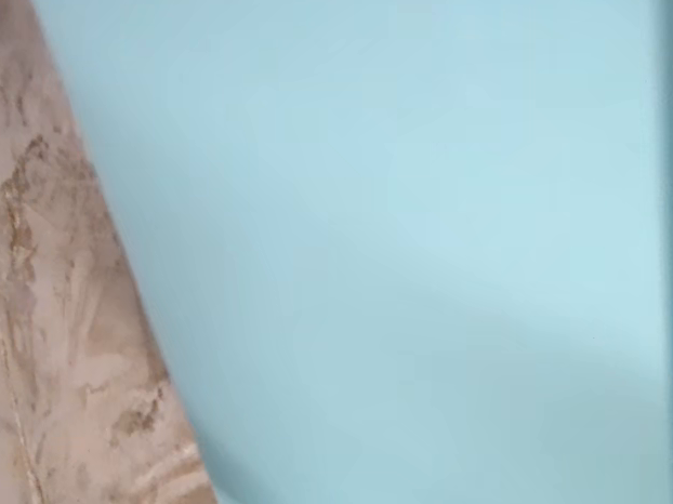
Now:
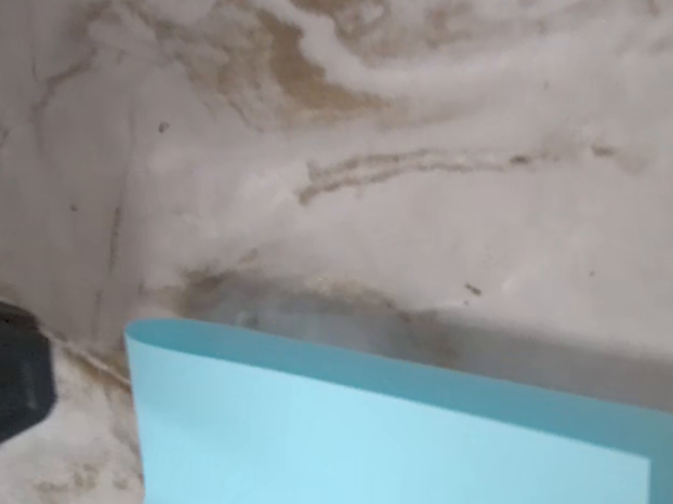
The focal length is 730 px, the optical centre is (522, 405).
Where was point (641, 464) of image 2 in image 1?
moved
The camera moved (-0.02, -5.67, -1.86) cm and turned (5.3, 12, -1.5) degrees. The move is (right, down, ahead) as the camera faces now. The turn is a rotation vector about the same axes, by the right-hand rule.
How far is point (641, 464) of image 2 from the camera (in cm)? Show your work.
In image 1: it moved, so can't triangulate
Depth by eye ≈ 8.7 cm
